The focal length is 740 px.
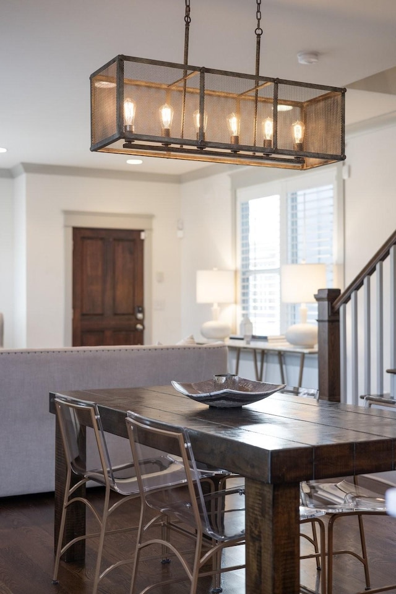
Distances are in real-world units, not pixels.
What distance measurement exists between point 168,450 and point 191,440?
0.08 metres

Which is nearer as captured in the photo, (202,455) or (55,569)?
(202,455)

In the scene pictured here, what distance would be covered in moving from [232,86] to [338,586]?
88.8 inches

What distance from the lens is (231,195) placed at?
8.41 meters

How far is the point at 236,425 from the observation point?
100 inches

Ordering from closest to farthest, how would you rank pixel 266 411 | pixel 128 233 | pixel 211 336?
pixel 266 411, pixel 211 336, pixel 128 233

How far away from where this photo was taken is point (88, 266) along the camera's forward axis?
9.14 meters

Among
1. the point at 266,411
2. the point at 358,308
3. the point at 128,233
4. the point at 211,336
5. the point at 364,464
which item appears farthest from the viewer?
the point at 128,233

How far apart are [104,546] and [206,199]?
5.94 meters

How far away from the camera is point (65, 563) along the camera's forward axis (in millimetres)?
3348

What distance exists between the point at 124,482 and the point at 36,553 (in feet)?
2.69

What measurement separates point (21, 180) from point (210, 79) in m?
5.89

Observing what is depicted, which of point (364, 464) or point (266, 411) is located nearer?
point (364, 464)

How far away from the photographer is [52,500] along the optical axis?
4383 mm

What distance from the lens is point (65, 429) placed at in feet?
10.3

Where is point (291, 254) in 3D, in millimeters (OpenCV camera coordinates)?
(956, -432, 7516)

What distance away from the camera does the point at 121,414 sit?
290 centimetres

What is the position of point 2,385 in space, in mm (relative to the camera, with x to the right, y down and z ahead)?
(-1142, 514, 4297)

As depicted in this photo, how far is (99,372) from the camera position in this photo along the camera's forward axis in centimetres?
454

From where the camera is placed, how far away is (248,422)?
2607 mm

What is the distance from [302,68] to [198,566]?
372cm

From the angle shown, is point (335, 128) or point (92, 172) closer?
point (335, 128)

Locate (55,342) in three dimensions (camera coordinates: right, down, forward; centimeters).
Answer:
(-171, 54, 881)
